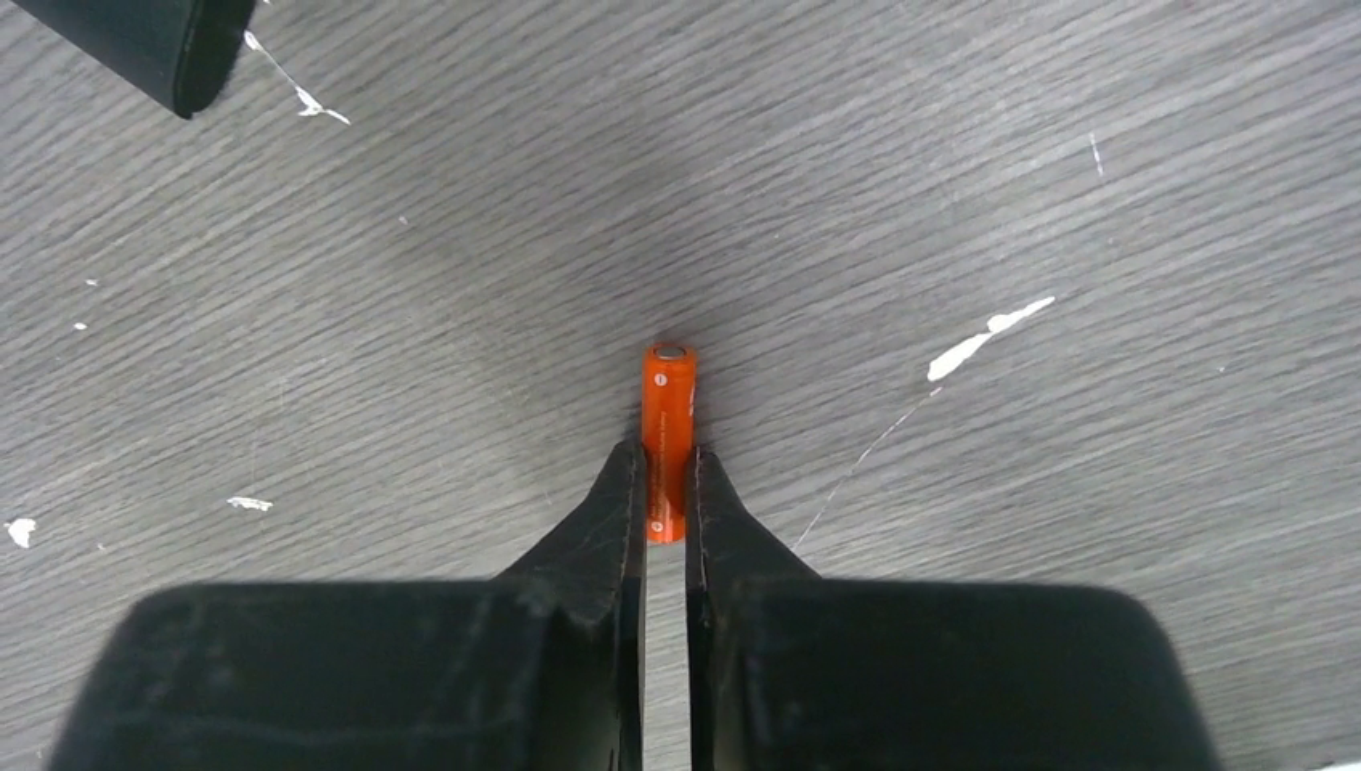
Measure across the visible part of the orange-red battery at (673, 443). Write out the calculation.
Physical size ≈ 1.0 cm
Opposite edges: (642, 443), (694, 443)
Size in the image = 694 − 642 = 52 px
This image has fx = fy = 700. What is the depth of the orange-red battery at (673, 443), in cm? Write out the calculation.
Distance from the camera = focal length × physical size / size in the image = 700 × 1.0 / 52 = 13.5 cm
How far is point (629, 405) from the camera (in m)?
0.146
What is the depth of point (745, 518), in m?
0.103
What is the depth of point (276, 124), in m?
0.126
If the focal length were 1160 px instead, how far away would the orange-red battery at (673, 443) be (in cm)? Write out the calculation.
Distance from the camera = focal length × physical size / size in the image = 1160 × 1.0 / 52 = 22.3 cm
